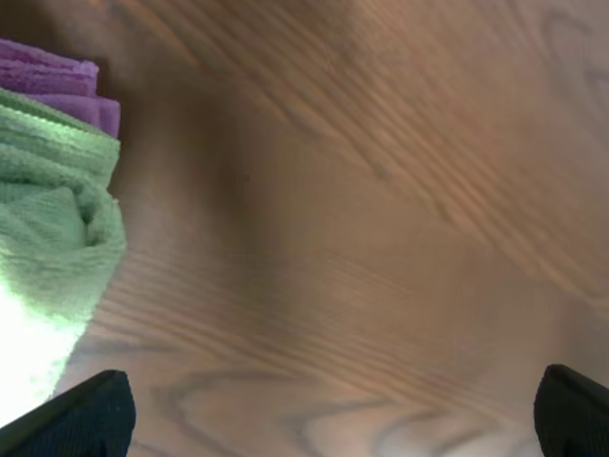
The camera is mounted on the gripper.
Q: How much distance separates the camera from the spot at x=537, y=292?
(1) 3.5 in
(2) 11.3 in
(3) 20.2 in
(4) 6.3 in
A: 3
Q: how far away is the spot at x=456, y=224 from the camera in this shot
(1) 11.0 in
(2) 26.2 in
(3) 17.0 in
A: 3
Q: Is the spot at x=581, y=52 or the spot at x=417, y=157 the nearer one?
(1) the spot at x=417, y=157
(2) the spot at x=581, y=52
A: 1
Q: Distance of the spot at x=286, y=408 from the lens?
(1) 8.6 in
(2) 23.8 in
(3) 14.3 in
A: 3
